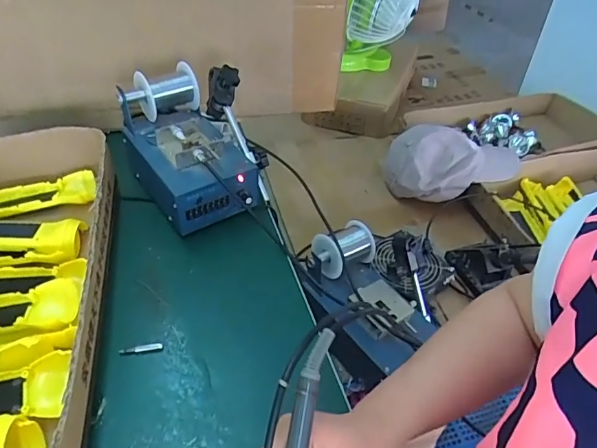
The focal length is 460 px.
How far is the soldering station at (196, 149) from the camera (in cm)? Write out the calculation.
Opposite edges: (177, 63), (212, 224)
Physical span ≈ 22.3 cm
Apparent span = √((212 − 177)² + (224 − 63)²) = 165 px
Depth = focal length × physical span ÷ apparent span = 460 × 22.3 ÷ 165 = 62.2 cm
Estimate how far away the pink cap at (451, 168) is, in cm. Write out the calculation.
Opposite edges: (385, 156), (516, 174)
Physical span ≈ 26.3 cm
Apparent span = √((516 − 385)² + (174 − 156)²) = 132 px
Depth = focal length × physical span ÷ apparent span = 460 × 26.3 ÷ 132 = 91.7 cm
